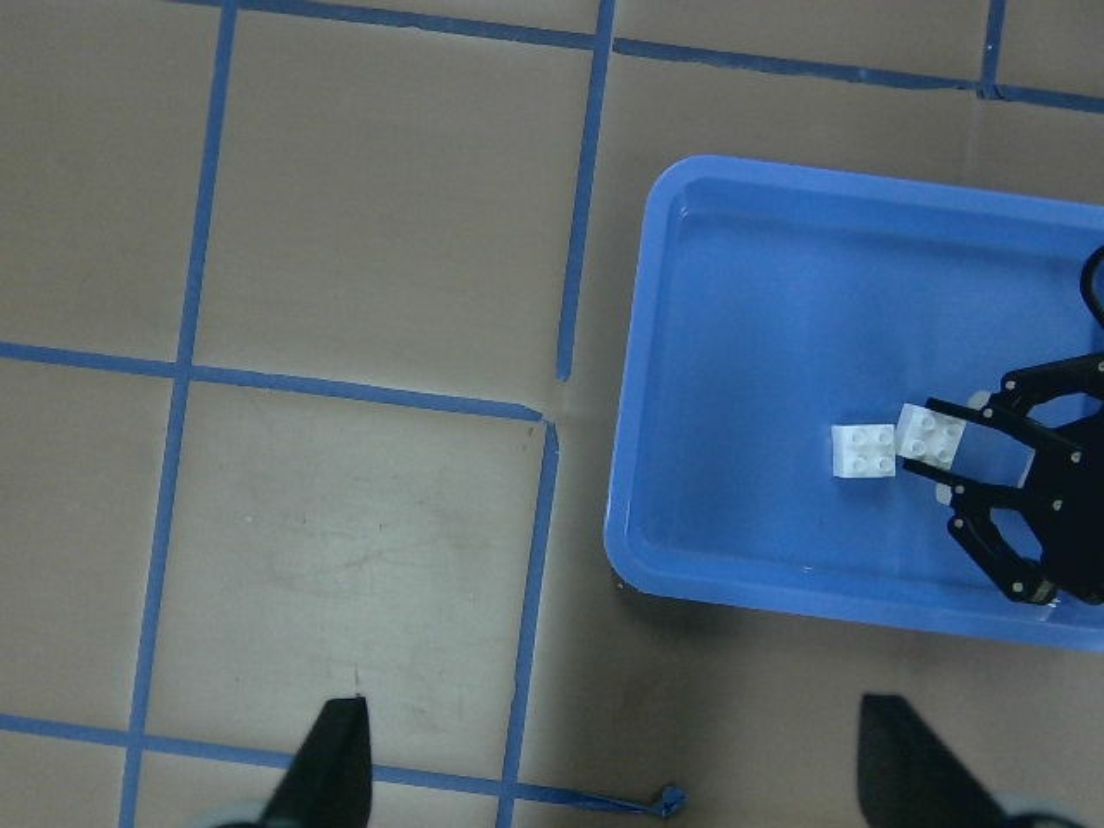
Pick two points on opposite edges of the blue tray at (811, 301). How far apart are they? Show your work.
Actual size ~ 26.4 cm
Edges: (850, 618), (904, 182)
Apparent size = sqrt((904 - 850)**2 + (618 - 182)**2) = 439 px
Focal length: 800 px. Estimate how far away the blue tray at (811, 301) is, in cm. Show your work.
Distance = focal length * actual size / apparent size = 800 * 26.4 / 439 = 48.1 cm
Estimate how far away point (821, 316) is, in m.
0.51
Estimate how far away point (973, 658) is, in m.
0.51
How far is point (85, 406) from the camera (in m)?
0.52
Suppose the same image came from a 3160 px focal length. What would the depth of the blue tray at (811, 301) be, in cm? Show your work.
Distance = focal length * actual size / apparent size = 3160 * 26.4 / 439 = 190.0 cm
